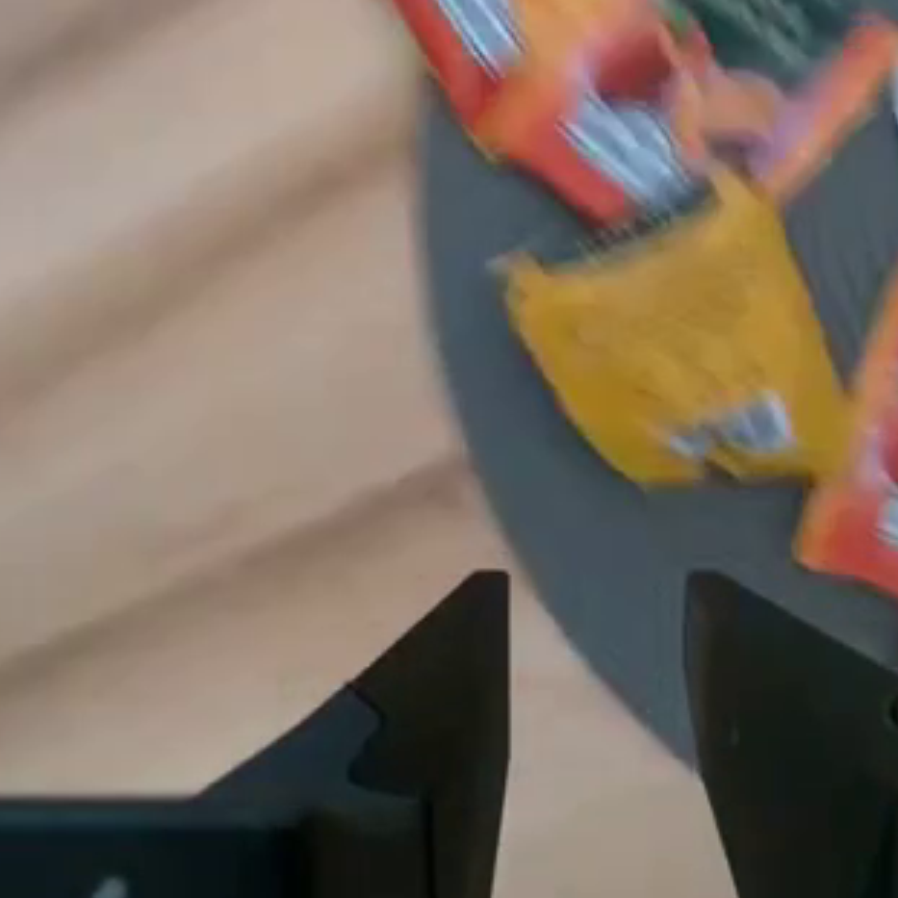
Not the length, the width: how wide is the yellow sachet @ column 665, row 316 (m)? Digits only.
0.060

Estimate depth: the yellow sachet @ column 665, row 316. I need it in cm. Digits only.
20.9

